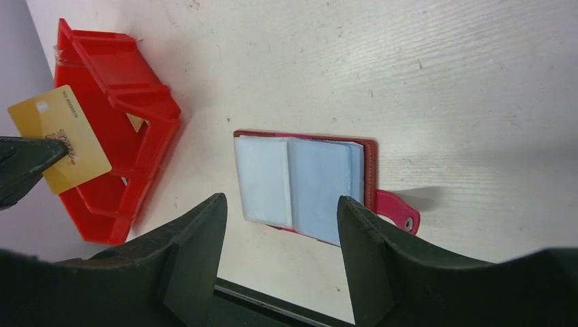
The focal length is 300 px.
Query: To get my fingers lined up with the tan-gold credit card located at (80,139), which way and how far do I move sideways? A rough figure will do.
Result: 189 mm to the left.
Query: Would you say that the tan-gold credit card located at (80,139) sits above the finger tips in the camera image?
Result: Yes.
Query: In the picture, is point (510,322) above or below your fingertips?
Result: Below.
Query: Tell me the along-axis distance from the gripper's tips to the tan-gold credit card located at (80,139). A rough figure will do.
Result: 110 mm.
